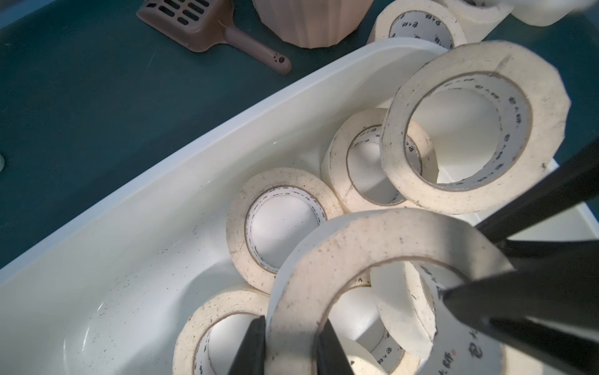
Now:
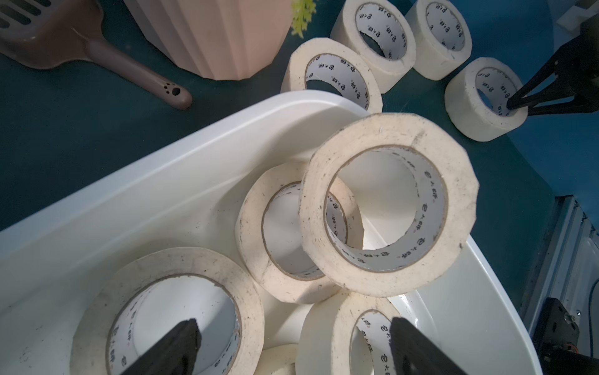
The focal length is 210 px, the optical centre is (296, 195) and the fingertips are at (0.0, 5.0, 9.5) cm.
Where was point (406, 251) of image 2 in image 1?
[482, 177]
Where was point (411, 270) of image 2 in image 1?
[486, 190]
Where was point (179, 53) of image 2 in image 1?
[286, 28]
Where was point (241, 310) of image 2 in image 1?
[328, 217]
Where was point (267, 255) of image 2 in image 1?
[350, 181]
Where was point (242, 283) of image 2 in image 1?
[330, 198]
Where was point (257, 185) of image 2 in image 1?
[344, 126]
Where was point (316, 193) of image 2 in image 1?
[399, 121]
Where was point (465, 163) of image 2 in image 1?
[555, 82]
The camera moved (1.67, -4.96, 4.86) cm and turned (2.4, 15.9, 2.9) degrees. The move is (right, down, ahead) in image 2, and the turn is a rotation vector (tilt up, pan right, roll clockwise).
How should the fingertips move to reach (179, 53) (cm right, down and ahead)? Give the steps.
Match in image 1: (286, 28)
Lens distortion: small
Without the rotation = (286, 28) rotated by (-2.4, -15.9, -2.9) degrees = (218, 35)
Disparity in x = 218 - 179 = 39 px
Pixels from centre = 218 - 296 = -78 px
Depth = (focal length × move right - pixels from centre × move ahead) / disparity = (210 × 1.67 - (-78) × 4.86) / 39 = (350.7 - (-379.08)) / 39 = 729.78 / 39 = 18.7 cm
Right of the camera ≈ -10.5 cm
Down from the camera ≈ -11.9 cm
From the fingertips = (right, down, depth) - fingertips = (-10.5, -11.9, 18.7) - (0.0, 5.0, 9.5) = (-10.5, -16.9, 9.2) cm
Between the fingers? no
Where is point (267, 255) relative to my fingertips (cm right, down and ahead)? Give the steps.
Match in image 1: (350, 181)
Lens distortion: small, but non-square pixels can throw off triangulation
Depth by eye ≈ 16.5 cm
Right of the camera ≈ -2.3 cm
Down from the camera ≈ 4.4 cm
From the fingertips = (right, down, depth) - fingertips = (-2.3, 4.4, 16.5) - (0.0, 5.0, 9.5) = (-2.3, -0.6, 7.0) cm
Between the fingers? no
